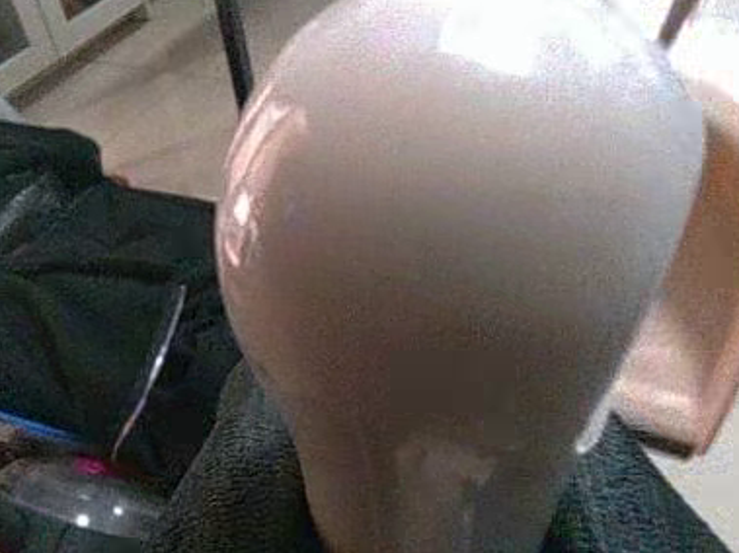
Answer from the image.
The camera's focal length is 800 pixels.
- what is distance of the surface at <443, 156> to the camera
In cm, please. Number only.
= 6.4
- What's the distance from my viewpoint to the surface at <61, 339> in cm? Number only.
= 63.7
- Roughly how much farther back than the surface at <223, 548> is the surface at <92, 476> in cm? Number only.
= 57.8
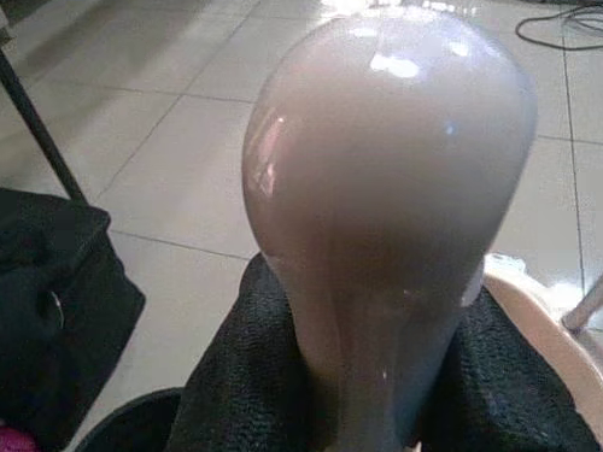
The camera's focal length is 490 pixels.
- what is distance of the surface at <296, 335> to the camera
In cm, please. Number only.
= 6.5
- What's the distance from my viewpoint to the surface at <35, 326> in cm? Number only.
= 60.3
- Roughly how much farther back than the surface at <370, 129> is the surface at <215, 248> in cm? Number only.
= 92.6
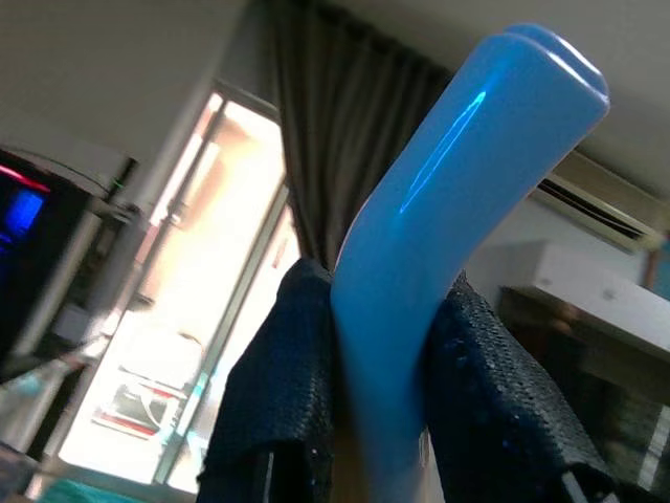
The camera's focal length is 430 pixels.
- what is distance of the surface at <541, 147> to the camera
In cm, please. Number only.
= 7.2
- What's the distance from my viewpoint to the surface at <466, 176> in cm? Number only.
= 7.0
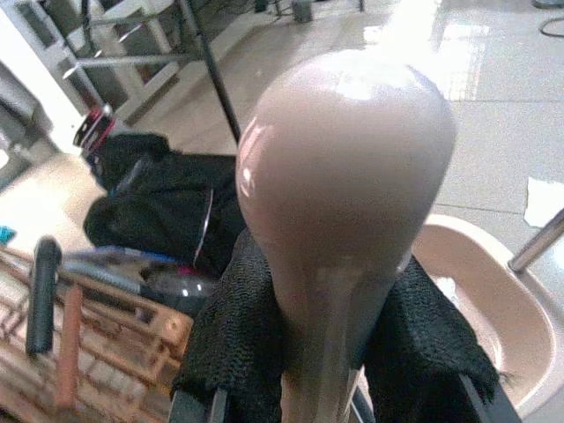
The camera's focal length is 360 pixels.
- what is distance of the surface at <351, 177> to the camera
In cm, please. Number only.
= 6.1
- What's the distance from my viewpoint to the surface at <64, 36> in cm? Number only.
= 111.1
